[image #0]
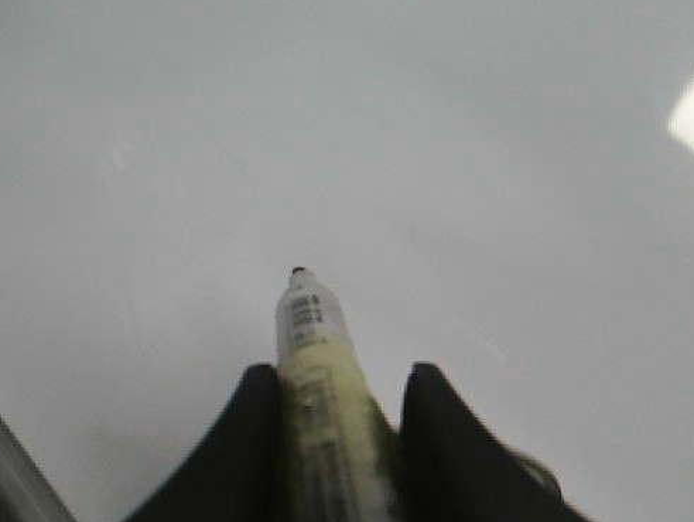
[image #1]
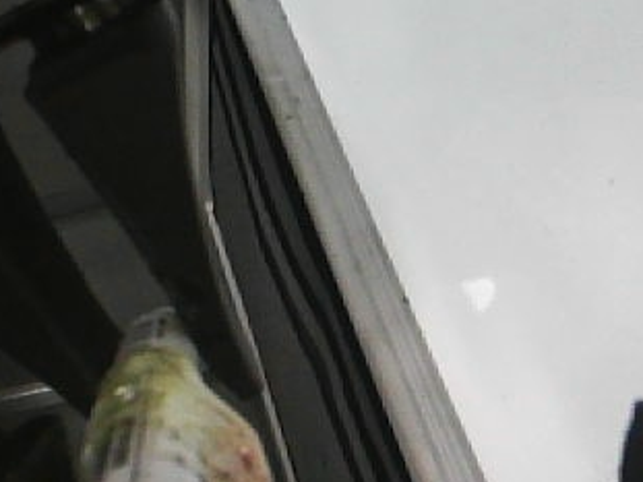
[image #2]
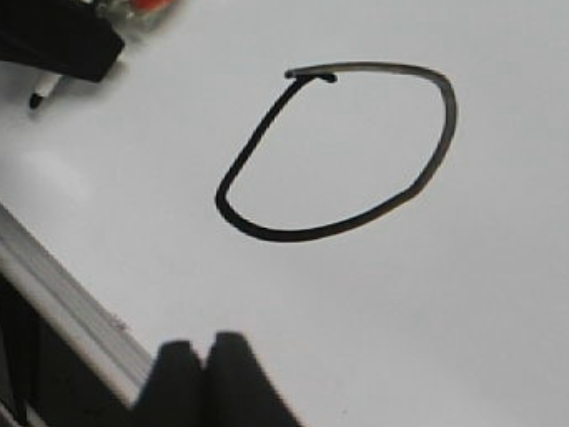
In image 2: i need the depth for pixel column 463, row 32 31 centimeters
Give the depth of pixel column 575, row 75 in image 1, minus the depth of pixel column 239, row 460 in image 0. 22 centimeters
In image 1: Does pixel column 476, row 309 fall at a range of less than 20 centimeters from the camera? No
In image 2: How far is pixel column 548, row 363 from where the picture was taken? 29 centimeters
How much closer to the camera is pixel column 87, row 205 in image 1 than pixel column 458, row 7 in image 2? 14 centimeters
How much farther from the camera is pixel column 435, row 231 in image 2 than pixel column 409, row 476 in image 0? 22 centimeters
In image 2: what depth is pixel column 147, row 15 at 33 centimeters
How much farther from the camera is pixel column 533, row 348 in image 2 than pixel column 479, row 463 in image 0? 21 centimeters
